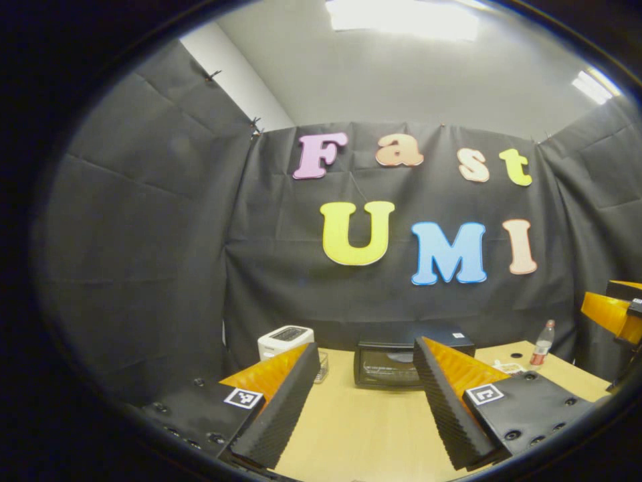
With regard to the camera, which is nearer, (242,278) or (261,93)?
(242,278)

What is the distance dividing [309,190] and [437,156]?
28.54 inches

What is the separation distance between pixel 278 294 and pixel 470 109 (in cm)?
266.0

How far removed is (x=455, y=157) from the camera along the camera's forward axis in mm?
914

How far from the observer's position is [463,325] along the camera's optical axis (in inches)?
28.44

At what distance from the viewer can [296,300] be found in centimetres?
97.5

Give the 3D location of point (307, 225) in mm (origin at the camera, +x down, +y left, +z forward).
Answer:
(-86, 65, 1040)

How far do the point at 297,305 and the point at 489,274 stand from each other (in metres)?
0.914

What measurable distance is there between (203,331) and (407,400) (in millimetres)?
883

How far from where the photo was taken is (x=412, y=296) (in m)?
0.837

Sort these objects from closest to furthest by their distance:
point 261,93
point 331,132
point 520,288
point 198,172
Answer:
point 520,288 → point 198,172 → point 331,132 → point 261,93

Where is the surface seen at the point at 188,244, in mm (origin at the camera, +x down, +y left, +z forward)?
(12, 604, 837)

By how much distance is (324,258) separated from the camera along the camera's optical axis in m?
0.981

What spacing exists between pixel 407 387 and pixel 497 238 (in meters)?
0.844

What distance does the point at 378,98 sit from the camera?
1.844 m

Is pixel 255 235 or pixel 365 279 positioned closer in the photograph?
pixel 365 279

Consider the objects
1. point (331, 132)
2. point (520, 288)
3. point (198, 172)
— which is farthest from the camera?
point (331, 132)

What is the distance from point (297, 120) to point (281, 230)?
2.302 metres

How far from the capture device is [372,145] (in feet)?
3.534

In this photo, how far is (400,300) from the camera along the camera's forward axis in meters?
0.850

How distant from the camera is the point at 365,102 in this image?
6.418 ft

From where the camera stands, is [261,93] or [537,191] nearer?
[537,191]

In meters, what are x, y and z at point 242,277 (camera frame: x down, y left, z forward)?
(0.207, 0.410, 1.037)
